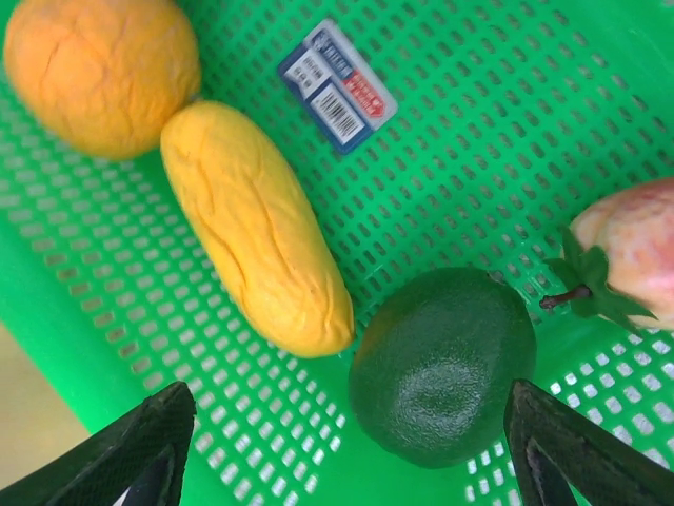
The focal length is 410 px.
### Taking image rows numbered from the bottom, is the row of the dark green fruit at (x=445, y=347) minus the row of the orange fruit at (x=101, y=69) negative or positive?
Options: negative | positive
negative

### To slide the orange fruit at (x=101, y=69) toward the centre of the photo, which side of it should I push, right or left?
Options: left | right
left

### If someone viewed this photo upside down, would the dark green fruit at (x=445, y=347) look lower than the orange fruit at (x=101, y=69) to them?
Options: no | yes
no

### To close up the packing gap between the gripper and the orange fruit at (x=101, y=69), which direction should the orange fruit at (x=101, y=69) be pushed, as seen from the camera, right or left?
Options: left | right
right

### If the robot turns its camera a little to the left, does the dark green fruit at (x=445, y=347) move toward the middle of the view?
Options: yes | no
no

